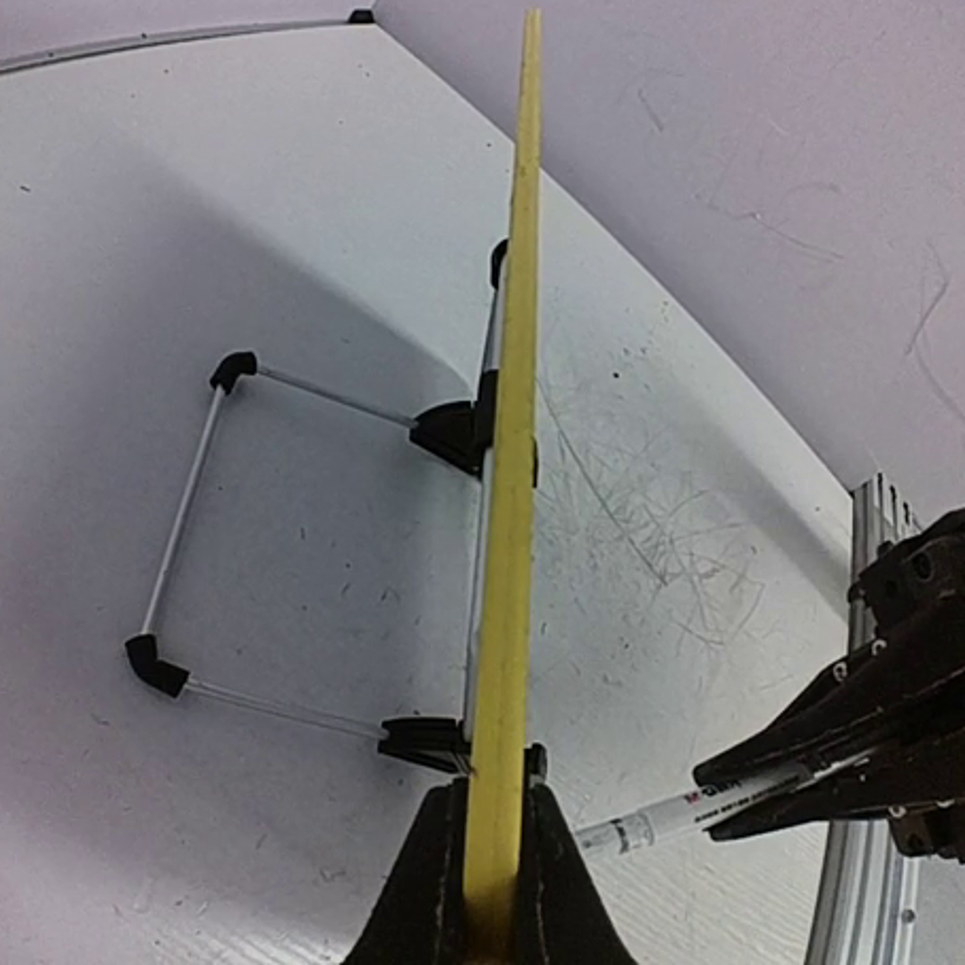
Estimate the distance from the fingertips to the yellow strip.
a. 1.5 centimeters
b. 11.4 centimeters
c. 3.0 centimeters
d. 5.8 centimeters
-> c. 3.0 centimeters
